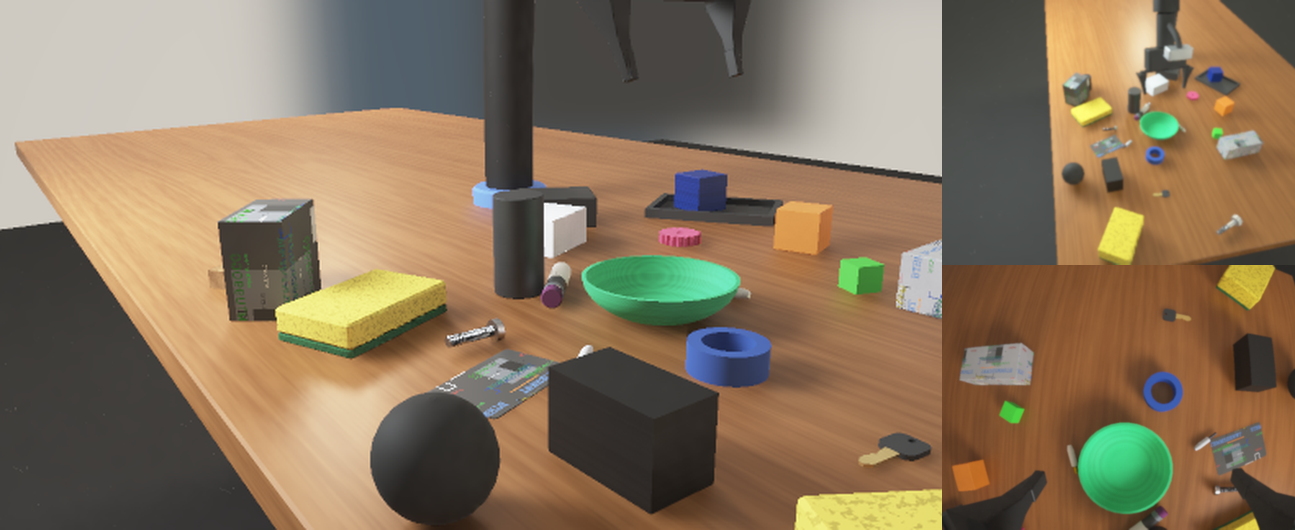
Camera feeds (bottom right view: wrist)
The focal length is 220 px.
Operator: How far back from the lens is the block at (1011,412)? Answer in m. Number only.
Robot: 0.267
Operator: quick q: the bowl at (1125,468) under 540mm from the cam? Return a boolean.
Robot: true
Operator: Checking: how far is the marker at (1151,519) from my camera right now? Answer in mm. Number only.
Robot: 247
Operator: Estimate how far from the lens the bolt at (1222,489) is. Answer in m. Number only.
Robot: 0.250
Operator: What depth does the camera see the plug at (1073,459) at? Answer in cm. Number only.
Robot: 26.9
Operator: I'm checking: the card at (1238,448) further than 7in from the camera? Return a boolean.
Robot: true
